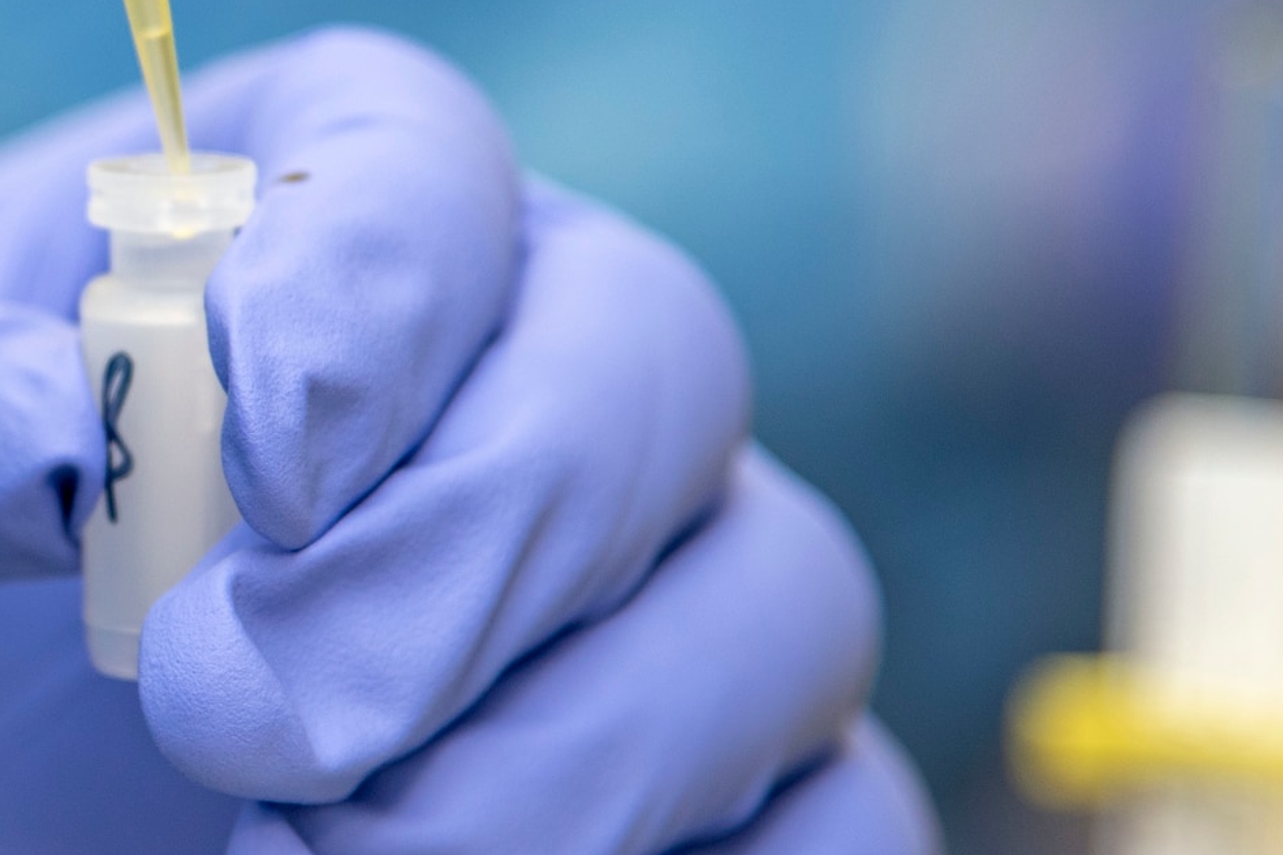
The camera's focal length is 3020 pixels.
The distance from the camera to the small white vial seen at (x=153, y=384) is 19.1 cm.
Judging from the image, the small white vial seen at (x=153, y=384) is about 3.2 cm long.
